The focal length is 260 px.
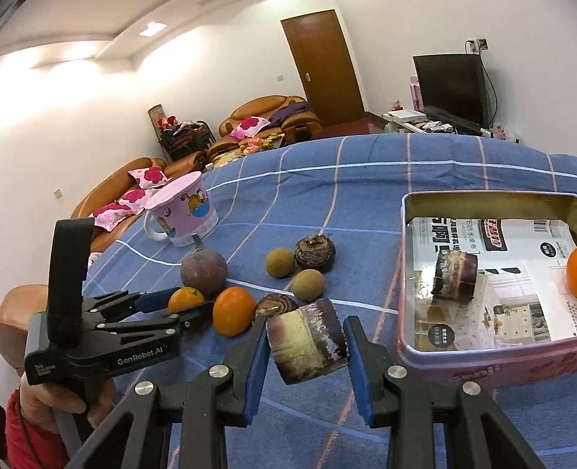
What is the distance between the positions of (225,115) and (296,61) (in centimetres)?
148.0

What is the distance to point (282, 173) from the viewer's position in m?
0.358

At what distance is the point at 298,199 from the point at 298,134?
301.6 cm

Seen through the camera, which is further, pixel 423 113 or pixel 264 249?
pixel 423 113

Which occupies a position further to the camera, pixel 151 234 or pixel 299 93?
pixel 299 93

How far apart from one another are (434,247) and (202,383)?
0.205 metres

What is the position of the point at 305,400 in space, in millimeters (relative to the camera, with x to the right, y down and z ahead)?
(9, 102, 133)

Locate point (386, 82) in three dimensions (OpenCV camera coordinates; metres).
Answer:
(1.172, -1.925, 2.583)

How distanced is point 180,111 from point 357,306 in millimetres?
4662

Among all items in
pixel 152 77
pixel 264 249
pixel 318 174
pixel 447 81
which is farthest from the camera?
pixel 152 77

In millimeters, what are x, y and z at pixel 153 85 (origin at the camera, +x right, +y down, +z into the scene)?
(-2420, -2698, 3492)

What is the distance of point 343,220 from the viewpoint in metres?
0.275

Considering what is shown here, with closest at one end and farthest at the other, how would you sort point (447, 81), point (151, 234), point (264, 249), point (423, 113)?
point (264, 249), point (151, 234), point (447, 81), point (423, 113)

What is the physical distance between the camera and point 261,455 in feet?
0.354

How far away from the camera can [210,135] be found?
12.780 feet

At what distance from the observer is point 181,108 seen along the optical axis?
3.761 m

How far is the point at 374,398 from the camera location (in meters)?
0.060

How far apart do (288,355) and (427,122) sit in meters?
1.958

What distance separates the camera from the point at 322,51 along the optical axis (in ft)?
10.891

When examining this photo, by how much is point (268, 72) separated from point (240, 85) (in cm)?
49.2

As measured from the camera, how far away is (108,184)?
2356 millimetres

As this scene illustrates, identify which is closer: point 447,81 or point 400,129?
point 447,81

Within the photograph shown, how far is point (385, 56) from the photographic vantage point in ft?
7.424
